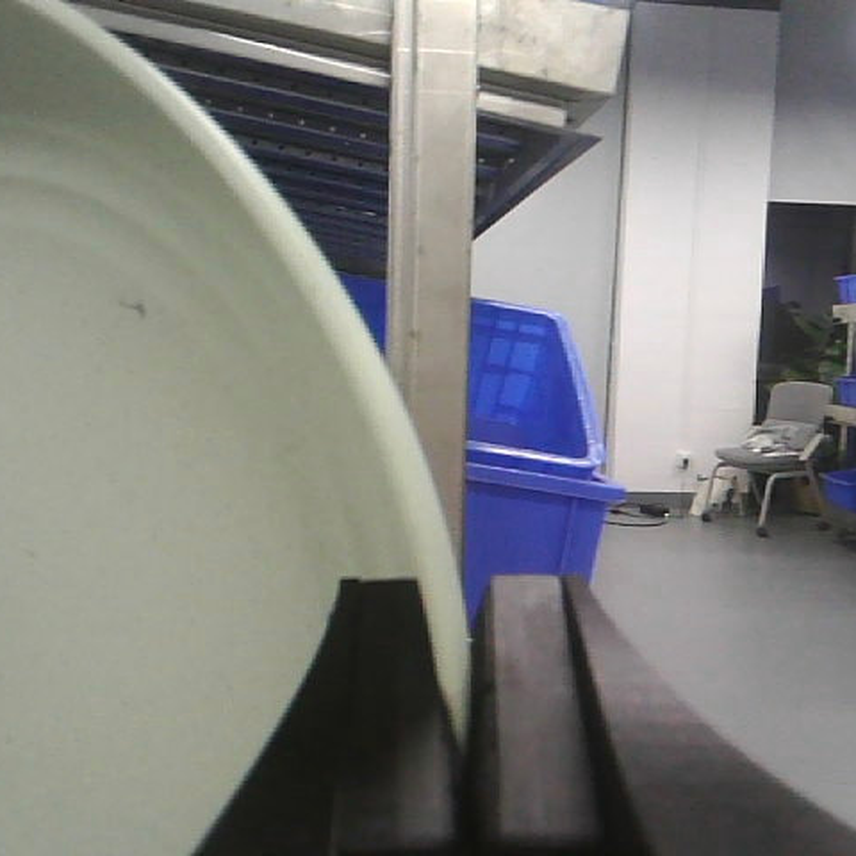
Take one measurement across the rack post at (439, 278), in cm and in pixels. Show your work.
Actual size ≈ 6.3 cm
Edges: (387, 277), (469, 279)
Size in pixels = √((469 - 387)² + (279 - 277)²) = 82 px
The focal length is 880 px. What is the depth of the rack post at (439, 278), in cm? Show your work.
Distance from the camera = focal length × actual size / size in pixels = 880 × 6.3 / 82 = 67.6 cm
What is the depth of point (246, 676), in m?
0.155
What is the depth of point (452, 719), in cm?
8.6
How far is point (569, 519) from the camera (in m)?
0.767
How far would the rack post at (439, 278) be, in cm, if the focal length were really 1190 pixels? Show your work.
Distance from the camera = focal length × actual size / size in pixels = 1190 × 6.3 / 82 = 91.4 cm
